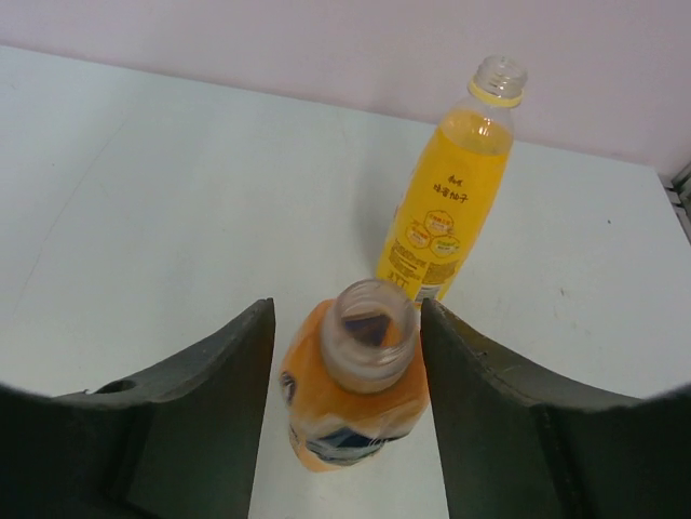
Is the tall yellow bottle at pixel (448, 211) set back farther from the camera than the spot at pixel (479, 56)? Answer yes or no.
No.
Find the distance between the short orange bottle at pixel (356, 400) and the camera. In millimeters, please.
Around 153 millimeters.
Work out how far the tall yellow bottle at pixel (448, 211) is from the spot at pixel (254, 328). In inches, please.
Around 7.8 inches.
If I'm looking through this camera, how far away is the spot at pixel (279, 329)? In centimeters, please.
Around 35.9 centimeters.
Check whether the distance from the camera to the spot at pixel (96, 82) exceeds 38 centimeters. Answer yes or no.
Yes.
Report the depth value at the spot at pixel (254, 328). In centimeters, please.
Around 11.9 centimeters.
